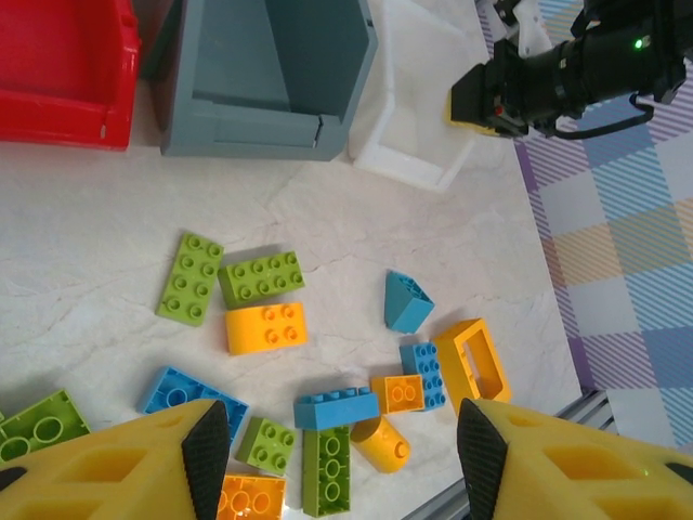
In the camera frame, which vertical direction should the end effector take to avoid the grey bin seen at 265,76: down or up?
down
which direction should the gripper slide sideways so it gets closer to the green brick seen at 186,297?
left
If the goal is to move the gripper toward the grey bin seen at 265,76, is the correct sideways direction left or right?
left
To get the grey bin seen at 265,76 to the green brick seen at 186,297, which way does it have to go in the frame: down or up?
down
